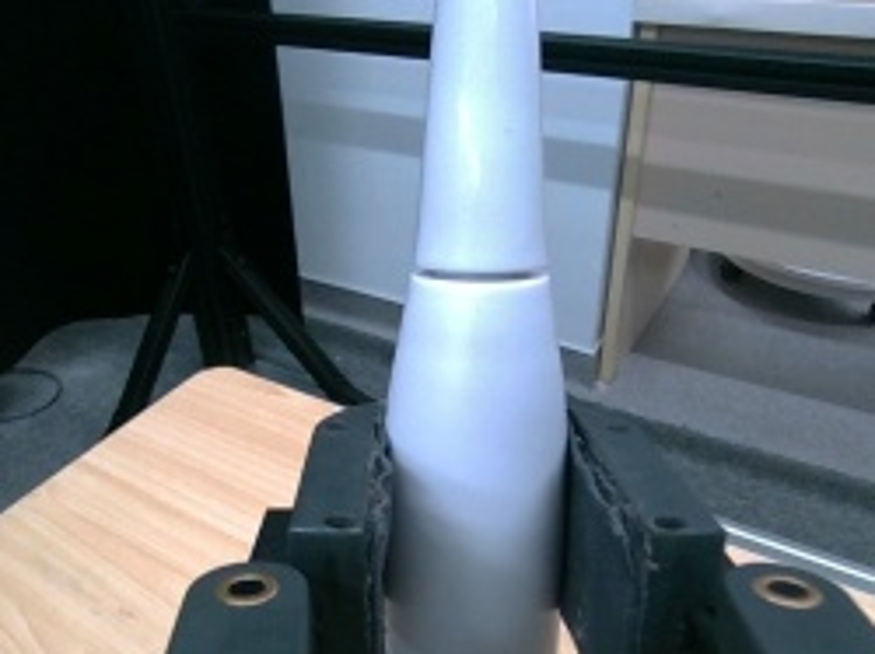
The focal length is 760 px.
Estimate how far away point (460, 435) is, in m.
0.086
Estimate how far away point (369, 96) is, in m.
1.434
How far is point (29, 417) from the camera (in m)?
1.540
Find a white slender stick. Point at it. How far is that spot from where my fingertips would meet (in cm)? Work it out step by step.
Where the fingertips would meet: pixel (464, 463), depth ≈ 11.2 cm
White slender stick: pixel (474, 410), depth ≈ 8.6 cm
Forward = object depth − fingertip depth = 8.6 − 11.2 = -2.6 cm
Right of the fingertips ≈ -0.1 cm
Down from the fingertips ≈ -0.7 cm
Straight-line distance = √(forward² + right² + down²) = √((-2.6)² + (-0.1)² + (-0.7)²) = 2.7 cm
